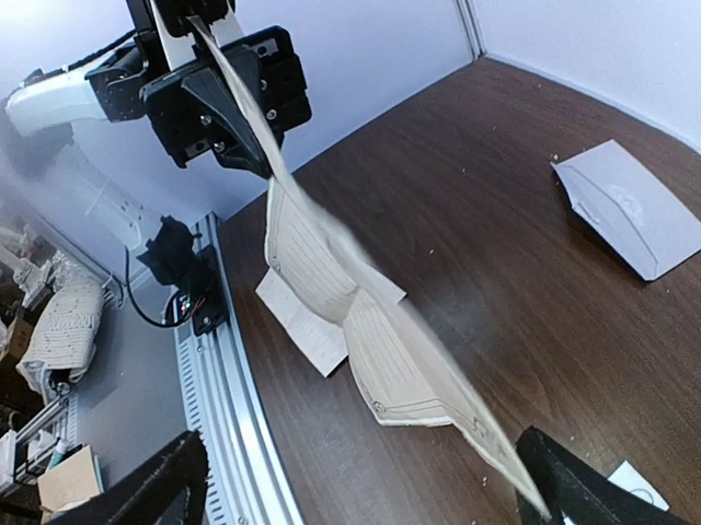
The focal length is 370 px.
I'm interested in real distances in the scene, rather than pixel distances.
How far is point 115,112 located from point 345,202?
387 mm

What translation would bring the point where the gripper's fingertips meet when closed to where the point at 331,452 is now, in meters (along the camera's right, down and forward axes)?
(-0.028, 0.153, 0.273)

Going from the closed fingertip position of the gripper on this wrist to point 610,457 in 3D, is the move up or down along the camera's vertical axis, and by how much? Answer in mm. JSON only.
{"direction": "down", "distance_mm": 124}

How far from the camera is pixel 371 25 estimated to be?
656 millimetres

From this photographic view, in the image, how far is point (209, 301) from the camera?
576 mm

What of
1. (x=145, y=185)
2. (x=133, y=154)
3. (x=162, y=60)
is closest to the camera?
(x=162, y=60)

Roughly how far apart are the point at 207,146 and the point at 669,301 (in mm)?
453

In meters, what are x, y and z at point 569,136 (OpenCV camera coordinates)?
(0.328, -0.191, 0.487)

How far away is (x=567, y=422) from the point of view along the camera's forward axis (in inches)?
11.25

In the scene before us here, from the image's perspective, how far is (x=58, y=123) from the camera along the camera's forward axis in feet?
0.980

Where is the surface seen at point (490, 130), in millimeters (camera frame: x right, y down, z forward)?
(222, -214, 564)

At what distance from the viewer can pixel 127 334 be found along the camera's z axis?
645 millimetres

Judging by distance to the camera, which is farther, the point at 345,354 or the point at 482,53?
the point at 482,53

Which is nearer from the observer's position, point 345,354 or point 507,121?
point 345,354

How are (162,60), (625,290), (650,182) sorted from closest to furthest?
(162,60), (625,290), (650,182)

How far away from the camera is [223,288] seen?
0.599 meters

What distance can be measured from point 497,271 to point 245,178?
55.5cm

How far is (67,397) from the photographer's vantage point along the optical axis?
60.6 centimetres

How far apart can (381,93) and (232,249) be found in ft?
1.504

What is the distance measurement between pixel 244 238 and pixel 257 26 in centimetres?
39.7

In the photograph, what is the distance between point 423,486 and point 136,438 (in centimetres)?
45.7

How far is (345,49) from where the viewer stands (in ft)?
2.187

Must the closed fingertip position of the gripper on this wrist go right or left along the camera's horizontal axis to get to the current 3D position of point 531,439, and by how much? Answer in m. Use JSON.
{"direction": "right", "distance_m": 0.047}

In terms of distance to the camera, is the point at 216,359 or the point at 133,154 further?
the point at 133,154

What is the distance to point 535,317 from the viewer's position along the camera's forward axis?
0.362 meters

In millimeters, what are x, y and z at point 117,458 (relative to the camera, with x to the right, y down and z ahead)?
(-395, 330, 467)

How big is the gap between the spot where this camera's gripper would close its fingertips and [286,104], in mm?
208
